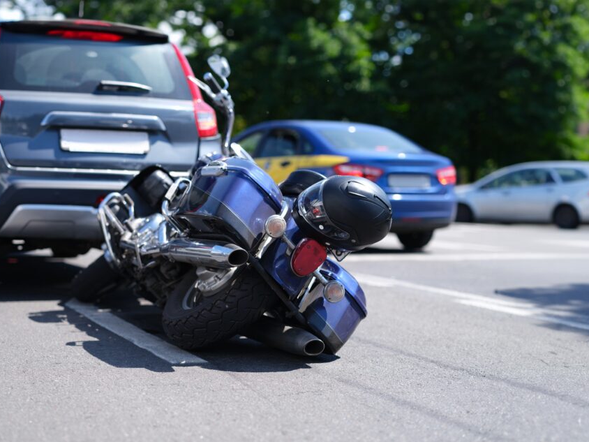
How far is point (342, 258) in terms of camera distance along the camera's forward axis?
4.77m

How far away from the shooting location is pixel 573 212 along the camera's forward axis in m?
19.6

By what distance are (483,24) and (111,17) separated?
1335 centimetres

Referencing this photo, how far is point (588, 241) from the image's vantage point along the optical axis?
1463 centimetres

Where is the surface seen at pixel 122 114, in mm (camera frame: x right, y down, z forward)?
(-1197, -738, 6533)

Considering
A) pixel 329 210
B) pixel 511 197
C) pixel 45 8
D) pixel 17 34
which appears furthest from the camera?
pixel 45 8

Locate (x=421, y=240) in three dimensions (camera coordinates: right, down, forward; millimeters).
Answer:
(1559, 239, 11557)

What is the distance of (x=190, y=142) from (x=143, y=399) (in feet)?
10.3

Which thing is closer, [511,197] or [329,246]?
[329,246]

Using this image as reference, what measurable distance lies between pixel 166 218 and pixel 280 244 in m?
1.07

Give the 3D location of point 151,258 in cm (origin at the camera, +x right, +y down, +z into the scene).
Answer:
(-83, 22, 547)

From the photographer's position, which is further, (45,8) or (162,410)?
(45,8)

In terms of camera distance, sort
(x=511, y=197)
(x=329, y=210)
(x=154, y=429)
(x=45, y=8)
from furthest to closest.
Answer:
(x=45, y=8), (x=511, y=197), (x=329, y=210), (x=154, y=429)

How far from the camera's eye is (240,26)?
3497 cm

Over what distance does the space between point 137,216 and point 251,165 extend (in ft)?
4.97

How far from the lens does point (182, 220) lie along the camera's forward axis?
4921 mm

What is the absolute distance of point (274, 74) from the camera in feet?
104

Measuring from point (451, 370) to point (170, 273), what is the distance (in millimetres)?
1673

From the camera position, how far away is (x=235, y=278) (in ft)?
14.9

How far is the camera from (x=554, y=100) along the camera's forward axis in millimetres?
29787

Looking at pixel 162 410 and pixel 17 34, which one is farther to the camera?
pixel 17 34

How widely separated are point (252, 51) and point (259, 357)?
95.5ft

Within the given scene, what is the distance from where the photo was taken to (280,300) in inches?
184
